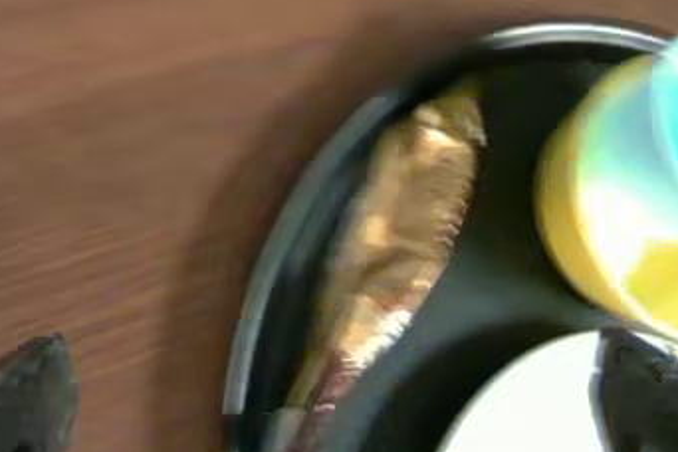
Horizontally speaking, would a leftward step take the gripper toward the black tray near (504, 306)? Return JSON.
=> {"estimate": false}
In the frame, is the gold-brown wrapper right or left of the jaws? Return JSON.
=> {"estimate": "right"}
Suppose the gripper extends 0.1 metres forward. Do the fingertips end up short of the point level with the black tray near (504, 306)? Return JSON.
=> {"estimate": true}
